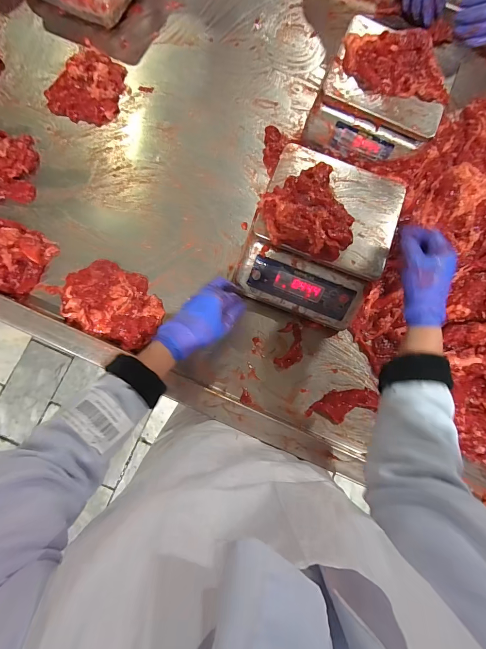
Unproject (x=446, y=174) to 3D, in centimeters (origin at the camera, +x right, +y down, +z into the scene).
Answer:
(38.5, -28.4, 59.9)

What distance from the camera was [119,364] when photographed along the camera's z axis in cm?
41.3

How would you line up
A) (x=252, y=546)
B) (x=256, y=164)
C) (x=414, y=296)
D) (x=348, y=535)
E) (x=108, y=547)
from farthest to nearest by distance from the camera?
1. (x=256, y=164)
2. (x=414, y=296)
3. (x=348, y=535)
4. (x=108, y=547)
5. (x=252, y=546)

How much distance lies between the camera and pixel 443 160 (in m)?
0.626

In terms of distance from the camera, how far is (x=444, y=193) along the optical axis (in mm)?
589

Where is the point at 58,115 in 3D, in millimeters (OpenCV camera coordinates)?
(-377, -427, 648)

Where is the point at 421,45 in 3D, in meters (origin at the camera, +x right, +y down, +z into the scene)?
(0.307, -0.478, 0.544)

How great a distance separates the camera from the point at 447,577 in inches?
9.02

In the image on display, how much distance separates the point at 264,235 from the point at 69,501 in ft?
1.398

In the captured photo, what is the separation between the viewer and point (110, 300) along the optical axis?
55.7 cm

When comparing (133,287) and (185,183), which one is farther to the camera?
(185,183)

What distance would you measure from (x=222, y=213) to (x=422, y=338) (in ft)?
1.427

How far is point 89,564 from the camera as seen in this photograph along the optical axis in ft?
0.582

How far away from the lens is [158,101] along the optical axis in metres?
0.682

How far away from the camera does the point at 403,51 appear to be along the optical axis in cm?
54.7

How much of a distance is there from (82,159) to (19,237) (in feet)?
0.671

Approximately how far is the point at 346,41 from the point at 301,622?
796 millimetres

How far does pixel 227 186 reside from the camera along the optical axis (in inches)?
25.72

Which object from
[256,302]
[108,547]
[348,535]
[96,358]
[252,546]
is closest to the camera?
[252,546]

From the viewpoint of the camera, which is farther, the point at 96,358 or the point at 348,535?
the point at 96,358

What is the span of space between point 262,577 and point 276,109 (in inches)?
31.58

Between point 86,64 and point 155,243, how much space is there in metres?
0.397
